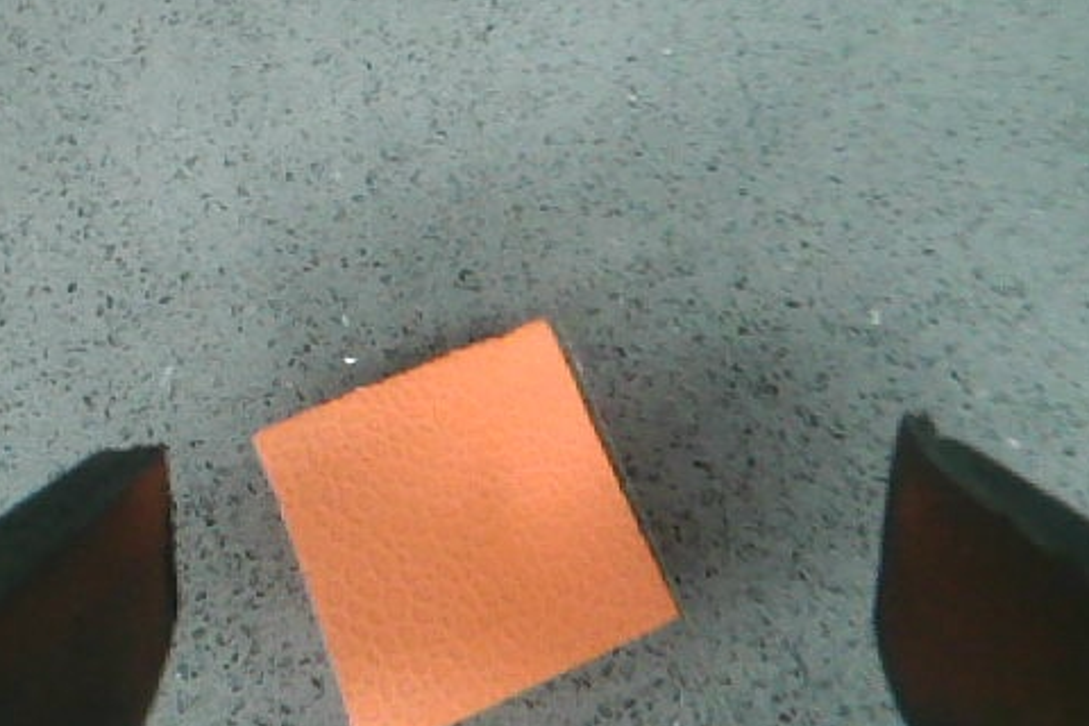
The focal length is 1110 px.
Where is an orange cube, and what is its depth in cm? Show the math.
Location: (473, 552)
Edges: (386, 382), (523, 689)
Size in the image = √((523 − 386)² + (689 − 382)²) = 336 px
Physical size ≈ 5.9 cm
Depth = focal length × physical size ÷ size in the image = 1110 × 5.9 ÷ 336 = 19.5 cm
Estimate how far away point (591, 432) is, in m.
0.21
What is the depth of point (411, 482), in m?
0.20
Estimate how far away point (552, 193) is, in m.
0.29
